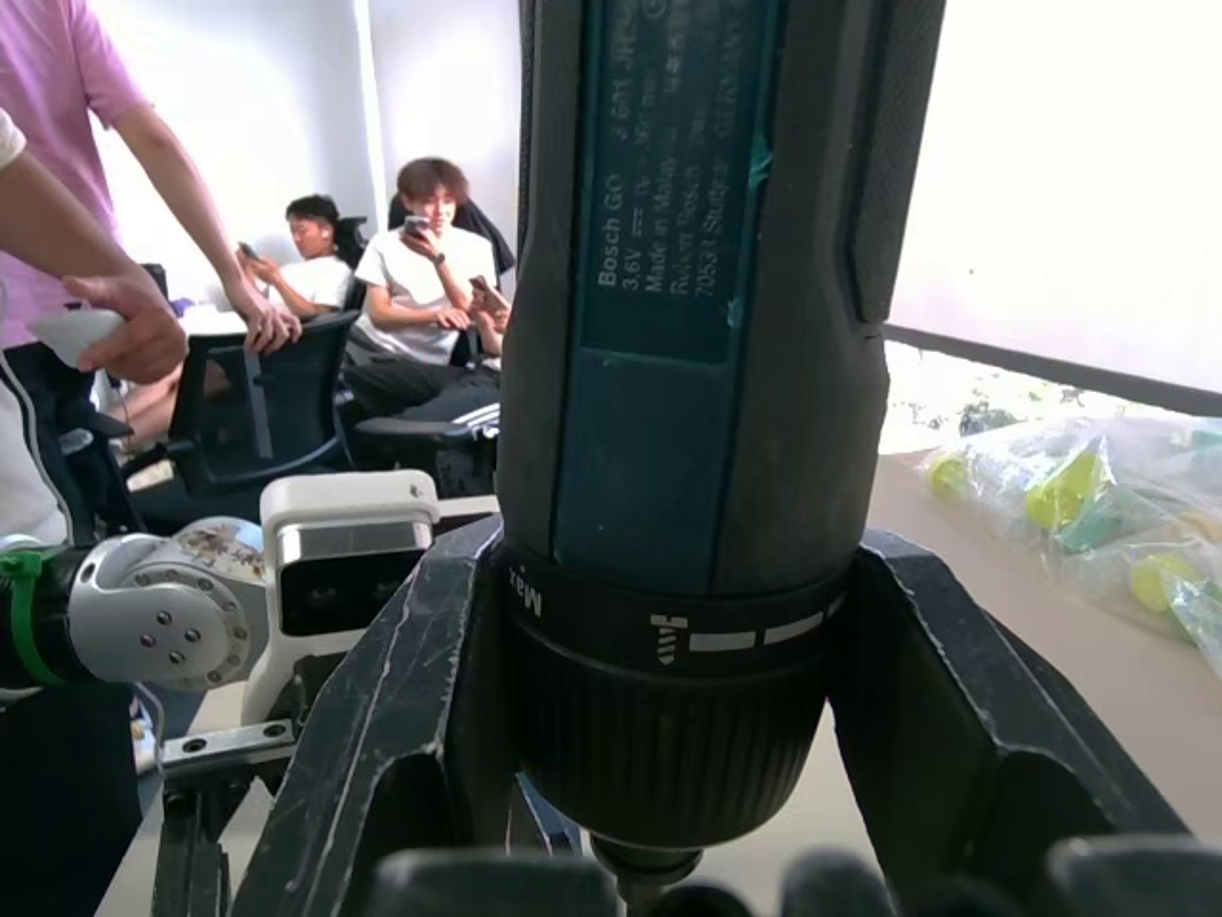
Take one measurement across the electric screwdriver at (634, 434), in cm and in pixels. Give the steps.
Physical size ~ 3.5 cm
Opposite edges: (502, 427), (876, 448)
Apparent size = sqrt((876 - 502)**2 + (448 - 427)**2) = 375 px
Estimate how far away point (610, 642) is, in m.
0.071
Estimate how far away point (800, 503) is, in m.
0.067
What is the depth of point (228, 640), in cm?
28.9
